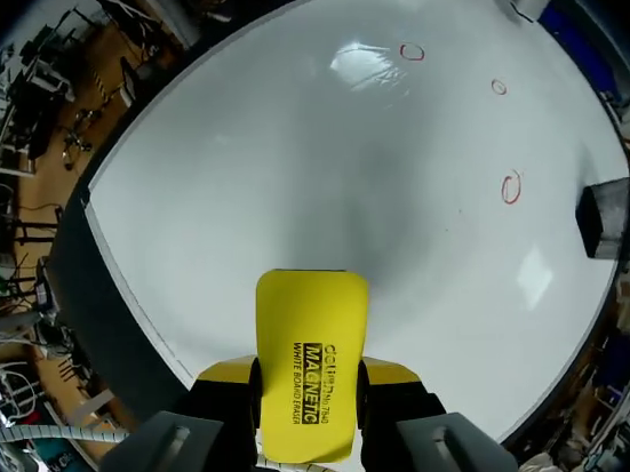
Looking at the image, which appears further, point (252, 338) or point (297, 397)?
point (252, 338)

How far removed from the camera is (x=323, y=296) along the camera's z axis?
0.094 meters

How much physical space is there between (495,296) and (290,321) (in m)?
0.185

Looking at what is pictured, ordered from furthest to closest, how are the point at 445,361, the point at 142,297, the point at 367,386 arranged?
the point at 142,297, the point at 445,361, the point at 367,386

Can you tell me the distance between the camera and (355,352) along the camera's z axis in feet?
0.292

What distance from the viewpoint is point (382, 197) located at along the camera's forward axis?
0.572ft

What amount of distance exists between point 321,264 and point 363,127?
11.4 cm

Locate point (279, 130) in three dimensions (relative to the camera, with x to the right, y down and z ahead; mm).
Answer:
(-28, -86, 183)

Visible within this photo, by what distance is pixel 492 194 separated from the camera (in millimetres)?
168

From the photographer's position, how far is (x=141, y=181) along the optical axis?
191mm

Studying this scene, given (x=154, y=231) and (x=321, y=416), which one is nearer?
(x=321, y=416)

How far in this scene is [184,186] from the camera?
186 mm

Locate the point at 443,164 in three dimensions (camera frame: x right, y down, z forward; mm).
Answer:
(105, -61, 172)

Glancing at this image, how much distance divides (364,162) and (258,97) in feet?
0.361

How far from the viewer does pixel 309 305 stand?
9.2cm

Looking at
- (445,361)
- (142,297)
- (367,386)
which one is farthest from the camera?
(142,297)

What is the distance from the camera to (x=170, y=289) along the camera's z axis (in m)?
0.183

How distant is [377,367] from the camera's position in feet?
0.274

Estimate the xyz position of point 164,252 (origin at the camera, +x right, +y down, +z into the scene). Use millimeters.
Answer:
(-134, 12, 185)

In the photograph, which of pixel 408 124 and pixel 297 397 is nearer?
pixel 297 397

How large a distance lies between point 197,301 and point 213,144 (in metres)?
0.135

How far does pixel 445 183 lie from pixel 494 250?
0.073 metres

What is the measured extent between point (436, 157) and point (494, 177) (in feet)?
0.206
